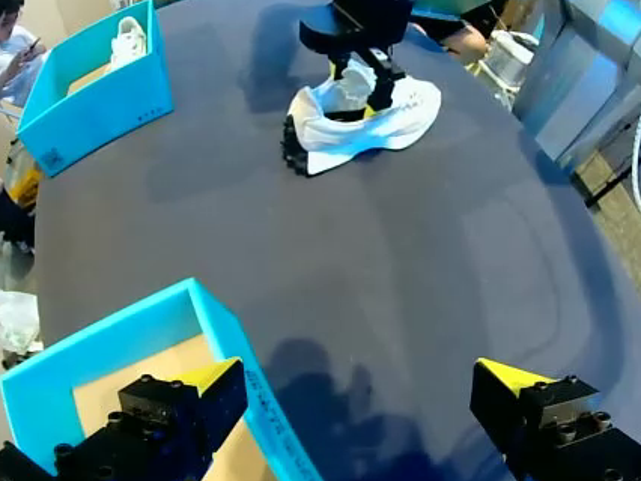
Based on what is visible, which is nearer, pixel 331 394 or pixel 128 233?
pixel 331 394

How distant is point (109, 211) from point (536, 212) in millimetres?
714

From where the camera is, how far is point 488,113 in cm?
55.2

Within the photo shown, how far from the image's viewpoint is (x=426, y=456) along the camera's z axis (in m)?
0.302

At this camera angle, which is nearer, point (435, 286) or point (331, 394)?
point (331, 394)

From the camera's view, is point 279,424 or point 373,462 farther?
point 373,462

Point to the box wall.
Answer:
(261, 402)

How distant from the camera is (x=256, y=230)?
42.5cm

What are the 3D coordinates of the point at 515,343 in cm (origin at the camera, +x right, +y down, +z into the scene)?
(26.3, 14.3, 36.0)

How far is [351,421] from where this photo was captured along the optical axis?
324mm

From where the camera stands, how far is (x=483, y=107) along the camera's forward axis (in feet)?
1.836

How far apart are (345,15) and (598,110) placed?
797mm

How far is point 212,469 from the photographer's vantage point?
0.289 m

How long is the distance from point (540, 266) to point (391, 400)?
0.310m

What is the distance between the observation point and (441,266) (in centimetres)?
40.8

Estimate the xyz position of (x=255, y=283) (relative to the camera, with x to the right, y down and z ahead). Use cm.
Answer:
(-8.3, 5.3, 39.4)

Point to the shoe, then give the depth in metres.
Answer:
(364, 124), 0.410 metres

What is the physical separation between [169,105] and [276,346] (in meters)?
0.469

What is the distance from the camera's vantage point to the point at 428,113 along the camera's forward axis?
47.0cm
